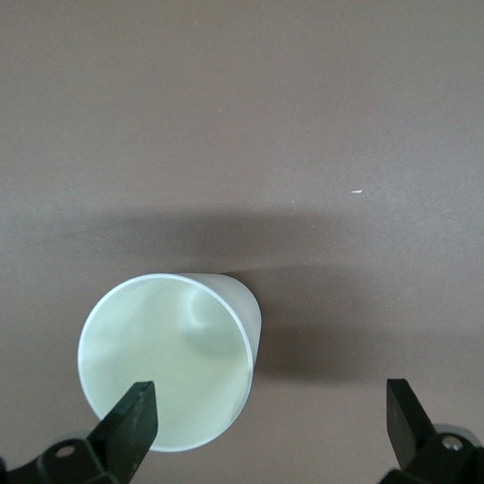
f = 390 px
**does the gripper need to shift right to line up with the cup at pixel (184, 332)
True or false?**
False.

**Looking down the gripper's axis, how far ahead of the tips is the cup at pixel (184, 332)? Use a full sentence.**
Depth-wise, along the approach, the cup at pixel (184, 332) lies in front of the fingers by 3.1 in.

